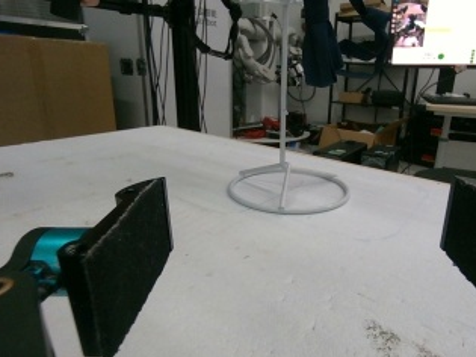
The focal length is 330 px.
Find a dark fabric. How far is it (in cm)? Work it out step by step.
Position in the image: (322, 62)
Edges: (304, 43), (336, 43)
Apparent size = 336 - 304 = 32 px
True size: about 2.6 cm
Depth = focal length * true size / apparent size = 330 * 2.6 / 32 = 26.8 cm
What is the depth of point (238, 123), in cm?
322.1
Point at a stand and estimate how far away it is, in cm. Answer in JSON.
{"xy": [257, 204], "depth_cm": 33.2}
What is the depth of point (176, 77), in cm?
151.2
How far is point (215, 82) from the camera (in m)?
2.643
